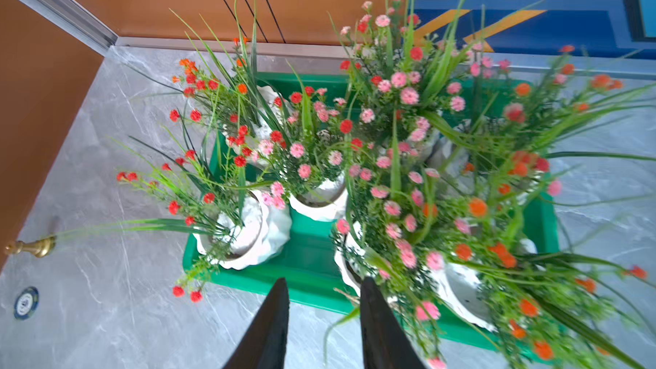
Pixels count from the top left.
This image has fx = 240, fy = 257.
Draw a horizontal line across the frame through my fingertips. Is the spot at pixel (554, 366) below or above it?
below
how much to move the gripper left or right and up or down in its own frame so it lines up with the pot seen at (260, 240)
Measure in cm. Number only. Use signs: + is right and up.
[-7.0, -10.7]
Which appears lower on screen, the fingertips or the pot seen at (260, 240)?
the fingertips
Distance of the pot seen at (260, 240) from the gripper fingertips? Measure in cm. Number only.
18.3
